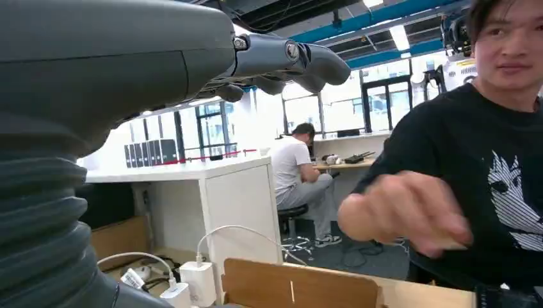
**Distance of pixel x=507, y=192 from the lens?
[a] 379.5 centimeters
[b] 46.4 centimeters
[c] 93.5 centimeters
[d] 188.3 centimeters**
b

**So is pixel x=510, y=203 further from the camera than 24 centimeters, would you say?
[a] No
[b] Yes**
b

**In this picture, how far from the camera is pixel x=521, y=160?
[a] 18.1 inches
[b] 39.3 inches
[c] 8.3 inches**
a

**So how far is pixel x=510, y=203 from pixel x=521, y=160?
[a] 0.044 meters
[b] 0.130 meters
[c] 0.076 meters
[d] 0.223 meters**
c

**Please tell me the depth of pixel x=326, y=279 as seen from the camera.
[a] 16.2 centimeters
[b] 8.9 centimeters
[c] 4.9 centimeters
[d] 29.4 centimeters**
d

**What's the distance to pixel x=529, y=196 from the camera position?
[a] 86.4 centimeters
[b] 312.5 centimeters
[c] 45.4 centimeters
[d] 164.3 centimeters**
c

